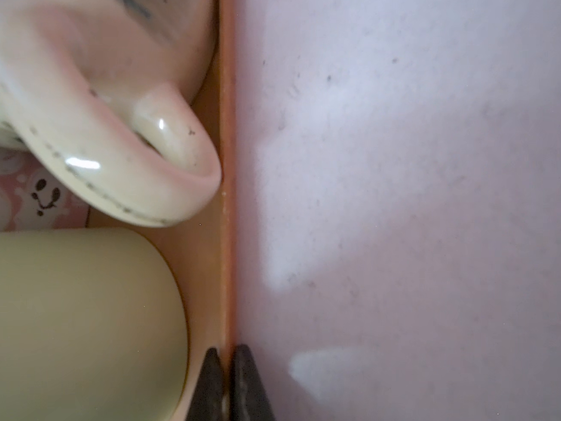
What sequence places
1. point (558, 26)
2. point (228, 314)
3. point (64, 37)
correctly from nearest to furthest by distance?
point (64, 37) < point (558, 26) < point (228, 314)

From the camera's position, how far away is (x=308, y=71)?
8.8 cm

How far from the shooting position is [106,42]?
0.051m

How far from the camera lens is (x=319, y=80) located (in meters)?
0.087

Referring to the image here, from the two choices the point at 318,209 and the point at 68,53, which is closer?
the point at 68,53

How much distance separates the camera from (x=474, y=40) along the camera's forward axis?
0.249 ft

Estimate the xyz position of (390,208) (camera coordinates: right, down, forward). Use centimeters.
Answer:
(2.7, -0.1, 8.3)

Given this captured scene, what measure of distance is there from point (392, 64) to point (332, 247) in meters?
0.049

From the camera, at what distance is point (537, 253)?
0.240ft

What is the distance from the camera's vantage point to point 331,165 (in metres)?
0.088

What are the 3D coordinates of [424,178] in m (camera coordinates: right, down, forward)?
(0.034, -0.008, 0.080)

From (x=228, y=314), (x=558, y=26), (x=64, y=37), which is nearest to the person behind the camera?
(x=64, y=37)

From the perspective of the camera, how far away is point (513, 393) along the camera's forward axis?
2.94 inches

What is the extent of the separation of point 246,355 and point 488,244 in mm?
66

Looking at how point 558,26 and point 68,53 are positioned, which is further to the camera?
point 558,26

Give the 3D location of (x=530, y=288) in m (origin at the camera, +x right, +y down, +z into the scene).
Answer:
(0.051, 0.015, 0.074)

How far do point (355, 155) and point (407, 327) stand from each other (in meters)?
0.044

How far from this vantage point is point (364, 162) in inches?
3.31

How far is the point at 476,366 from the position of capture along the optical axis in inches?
3.04

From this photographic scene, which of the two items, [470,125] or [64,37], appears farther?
[470,125]

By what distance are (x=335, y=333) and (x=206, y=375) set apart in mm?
38

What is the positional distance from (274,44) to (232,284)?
0.074m

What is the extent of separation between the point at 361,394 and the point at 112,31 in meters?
0.102
